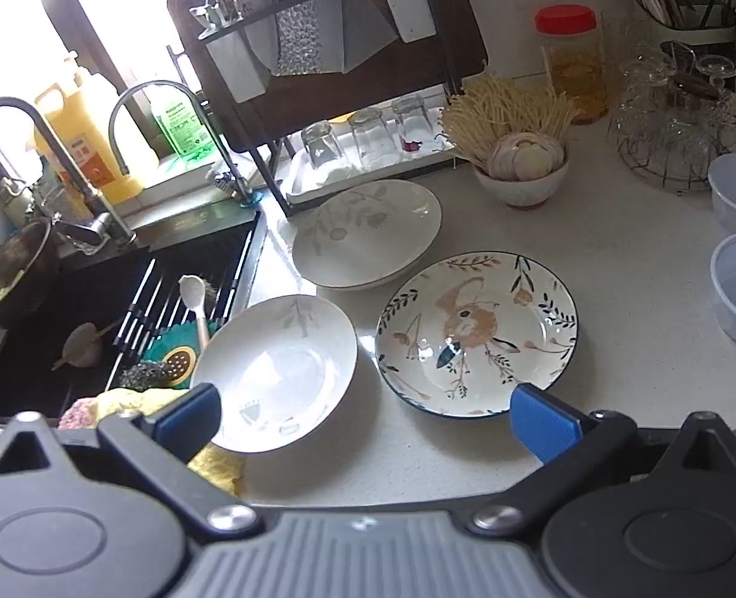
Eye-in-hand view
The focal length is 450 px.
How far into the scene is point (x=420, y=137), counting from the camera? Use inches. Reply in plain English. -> Relative to the camera, point (x=420, y=137) sits at a depth of 25 in.
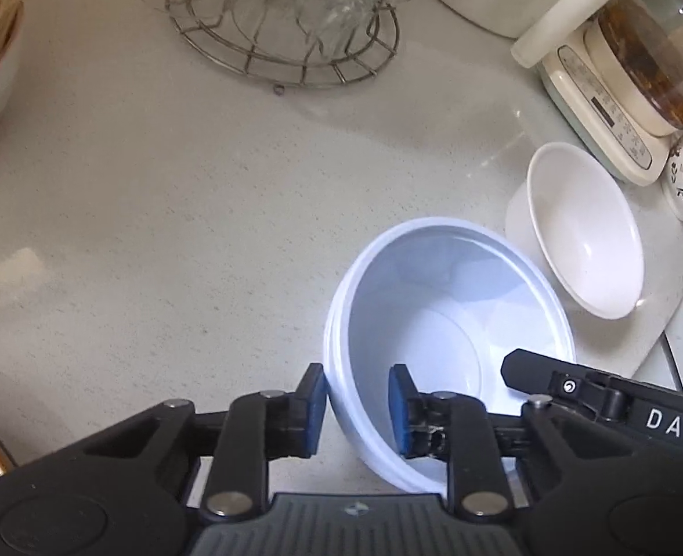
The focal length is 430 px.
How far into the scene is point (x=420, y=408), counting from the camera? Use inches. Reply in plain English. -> Relative to the camera, point (x=420, y=408) sits at a depth of 4 in.
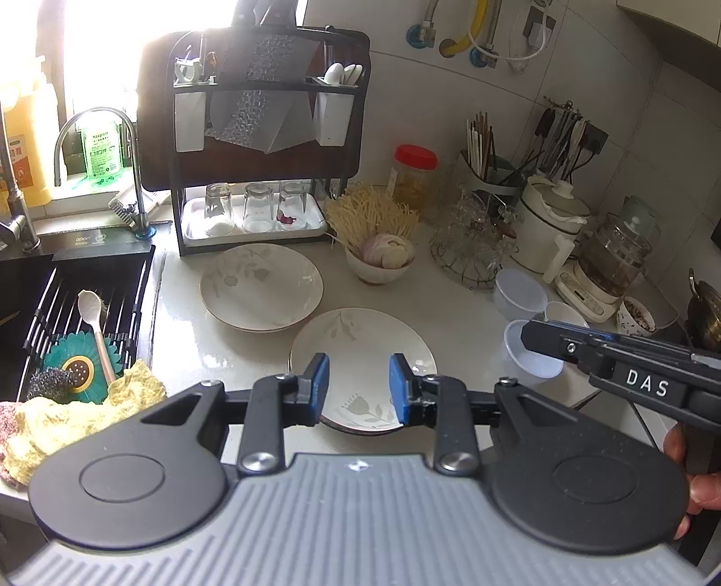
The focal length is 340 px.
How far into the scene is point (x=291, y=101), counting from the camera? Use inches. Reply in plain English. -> Relative to the camera, point (x=291, y=101) sits at a depth of 17 in.
